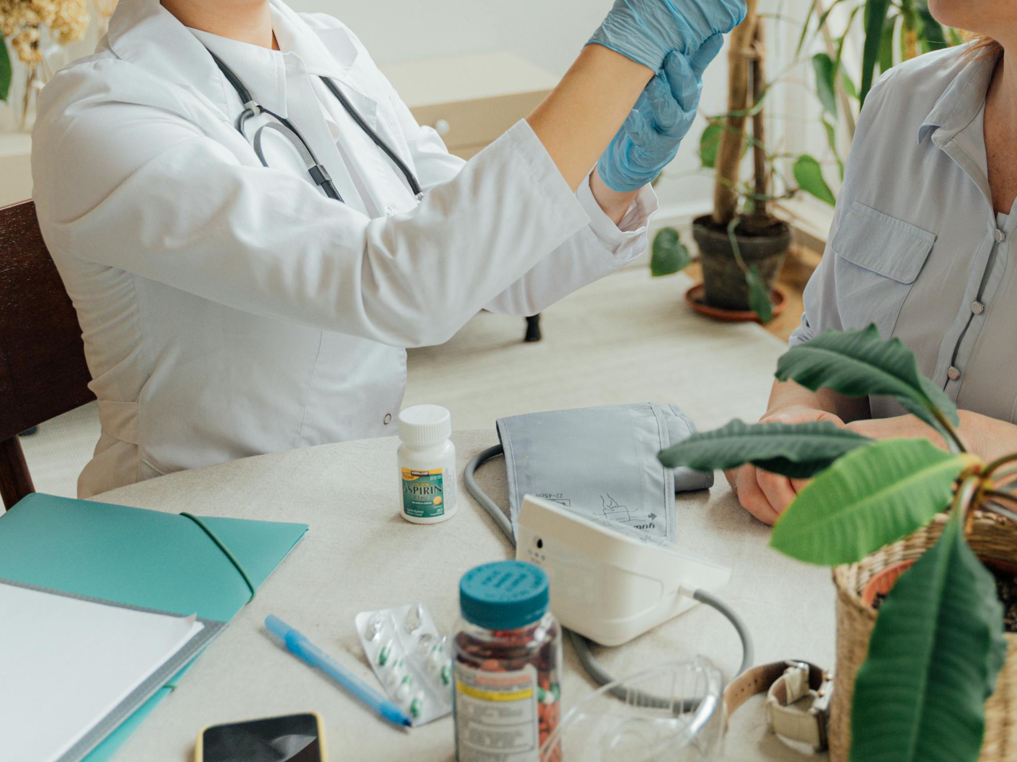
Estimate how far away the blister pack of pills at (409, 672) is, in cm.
105.8
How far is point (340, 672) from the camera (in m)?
1.055
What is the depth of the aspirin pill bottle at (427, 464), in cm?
123.9
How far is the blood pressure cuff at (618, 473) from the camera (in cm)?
129.1
